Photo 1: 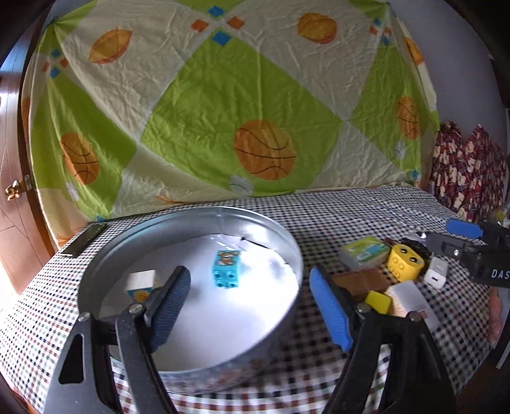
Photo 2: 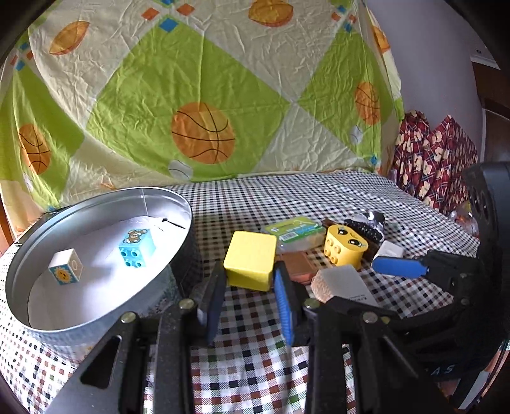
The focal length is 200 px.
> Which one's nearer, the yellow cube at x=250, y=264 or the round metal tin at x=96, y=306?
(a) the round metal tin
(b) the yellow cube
b
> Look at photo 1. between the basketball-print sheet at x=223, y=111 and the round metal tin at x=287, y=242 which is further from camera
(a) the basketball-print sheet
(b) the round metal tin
a
